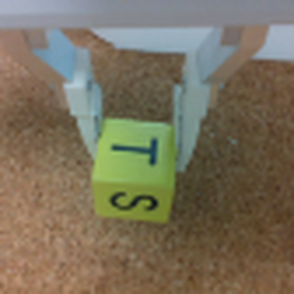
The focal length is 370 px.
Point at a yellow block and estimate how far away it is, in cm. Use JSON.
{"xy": [134, 173], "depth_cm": 16.8}
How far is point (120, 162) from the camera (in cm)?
17.1
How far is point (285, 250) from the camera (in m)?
0.20
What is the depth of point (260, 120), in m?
0.25
